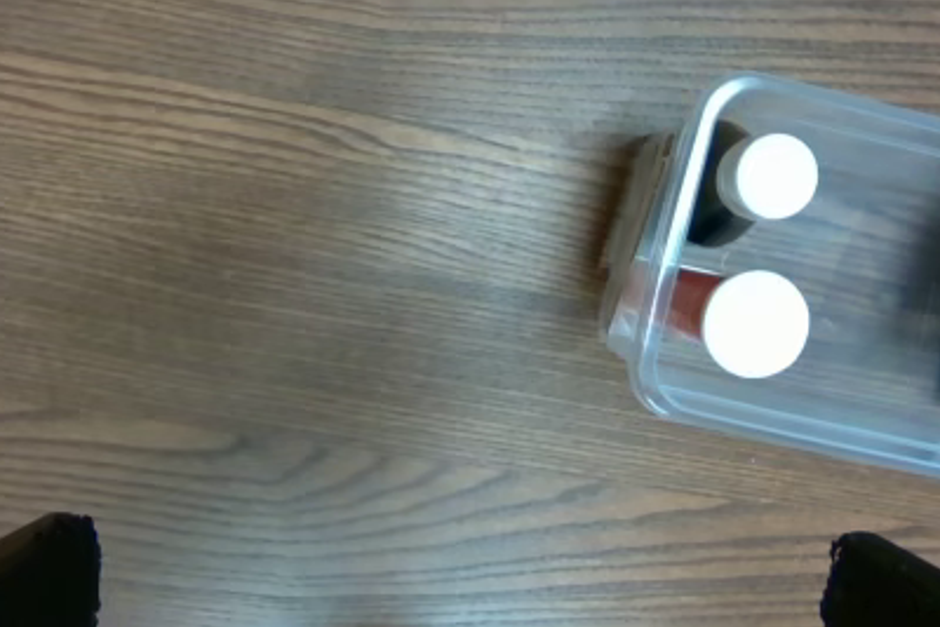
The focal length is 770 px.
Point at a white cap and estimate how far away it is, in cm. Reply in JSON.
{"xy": [755, 318], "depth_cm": 24.3}
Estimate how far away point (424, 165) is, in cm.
36.7
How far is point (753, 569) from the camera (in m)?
0.401
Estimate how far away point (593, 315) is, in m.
0.381
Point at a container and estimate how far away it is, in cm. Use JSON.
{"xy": [870, 250], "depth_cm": 39.1}
